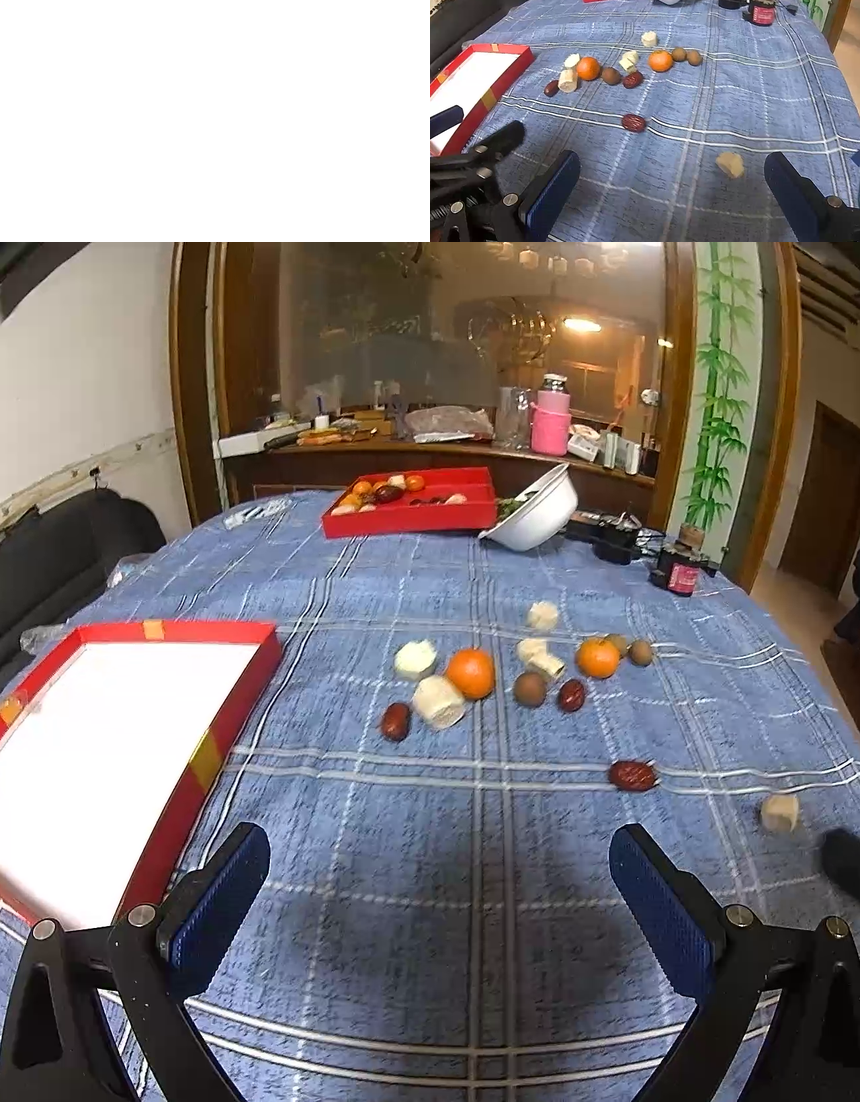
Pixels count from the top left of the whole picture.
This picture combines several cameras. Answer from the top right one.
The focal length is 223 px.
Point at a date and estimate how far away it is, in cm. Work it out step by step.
Position in the image: (633, 123)
Opposite edges: (621, 119), (646, 127)
Size in the image = sqrt((646 - 621)^2 + (127 - 119)^2) = 26 px
Actual size: about 2.9 cm
Depth = focal length * actual size / size in the image = 223 * 2.9 / 26 = 24.9 cm
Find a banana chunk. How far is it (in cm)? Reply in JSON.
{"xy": [730, 164], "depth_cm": 18.2}
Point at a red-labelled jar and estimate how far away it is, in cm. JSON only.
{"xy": [761, 11], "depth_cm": 39.5}
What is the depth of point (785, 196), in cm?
8.0
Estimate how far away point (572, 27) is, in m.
0.420
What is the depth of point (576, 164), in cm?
9.9
